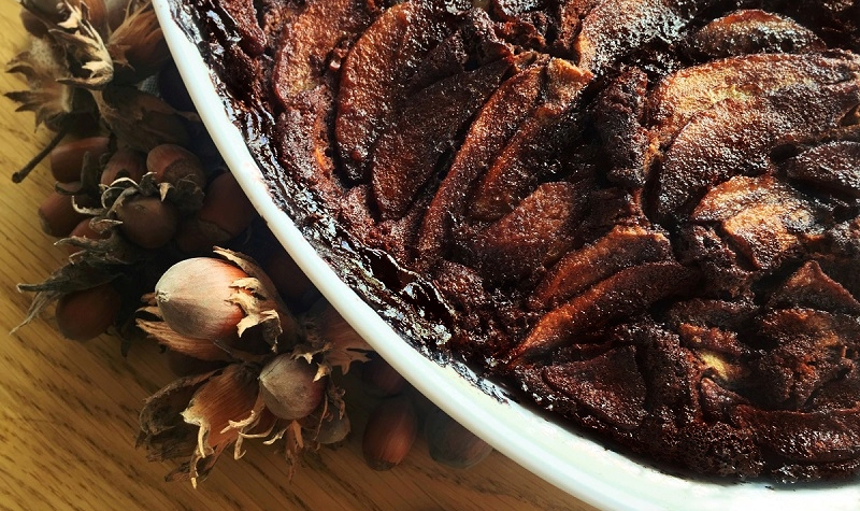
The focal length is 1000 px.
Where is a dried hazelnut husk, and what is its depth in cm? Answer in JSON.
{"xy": [142, 118], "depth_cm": 29.4}
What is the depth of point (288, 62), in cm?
27.9
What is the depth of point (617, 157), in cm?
26.4
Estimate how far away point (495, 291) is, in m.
0.270
